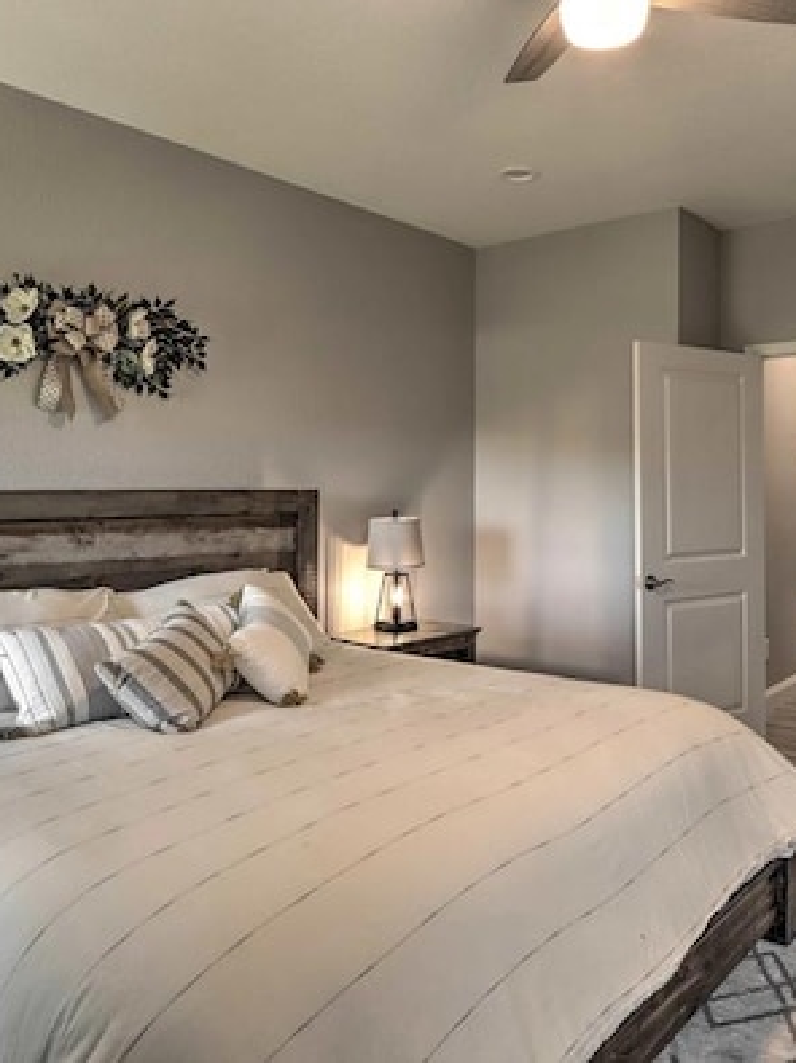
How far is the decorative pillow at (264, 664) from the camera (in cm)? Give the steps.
Endpoints: (236, 630), (306, 698)
True span ≈ 28.7 cm
Span in pixels = √((306 - 236)² + (698 - 630)²) = 98 px
Focal length ≈ 890 px
Depth = focal length · true span / span in pixels = 890 · 28.7 / 98 = 260.6 cm
